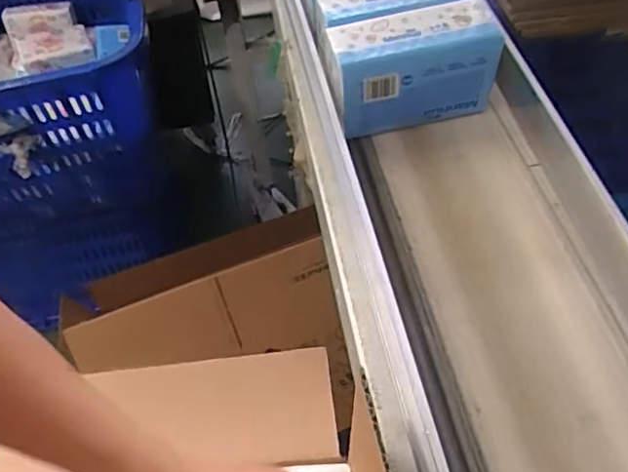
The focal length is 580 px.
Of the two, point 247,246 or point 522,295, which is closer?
point 522,295

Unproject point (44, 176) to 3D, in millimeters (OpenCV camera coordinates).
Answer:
(-495, -110, 1066)

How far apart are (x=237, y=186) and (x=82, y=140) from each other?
593mm

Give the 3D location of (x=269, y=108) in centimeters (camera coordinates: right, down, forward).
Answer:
(-12.6, -36.2, 164.5)

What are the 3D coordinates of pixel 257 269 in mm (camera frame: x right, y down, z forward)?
(-99, 59, 1027)

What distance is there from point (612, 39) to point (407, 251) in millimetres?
415

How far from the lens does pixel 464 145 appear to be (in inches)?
20.17

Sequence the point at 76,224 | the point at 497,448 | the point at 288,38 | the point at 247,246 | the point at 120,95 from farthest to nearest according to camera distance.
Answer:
the point at 76,224 → the point at 247,246 → the point at 120,95 → the point at 288,38 → the point at 497,448

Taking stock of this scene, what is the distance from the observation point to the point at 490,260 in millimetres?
440

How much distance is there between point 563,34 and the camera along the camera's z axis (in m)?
0.638

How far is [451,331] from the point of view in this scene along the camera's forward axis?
0.409 m

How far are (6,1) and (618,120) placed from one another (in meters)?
1.194

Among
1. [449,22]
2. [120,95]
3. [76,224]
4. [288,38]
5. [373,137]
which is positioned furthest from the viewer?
[76,224]

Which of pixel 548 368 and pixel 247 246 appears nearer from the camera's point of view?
pixel 548 368

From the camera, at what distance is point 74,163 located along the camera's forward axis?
3.477 ft

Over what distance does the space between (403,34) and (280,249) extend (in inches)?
23.57

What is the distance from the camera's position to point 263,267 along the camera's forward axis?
1024 mm

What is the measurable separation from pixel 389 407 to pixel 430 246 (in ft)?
0.432

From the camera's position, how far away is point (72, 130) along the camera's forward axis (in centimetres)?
100.0

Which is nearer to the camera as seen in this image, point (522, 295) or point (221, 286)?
point (522, 295)

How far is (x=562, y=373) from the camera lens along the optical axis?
0.385 metres

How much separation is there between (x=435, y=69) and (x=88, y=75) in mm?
647

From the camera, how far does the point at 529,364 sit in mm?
392
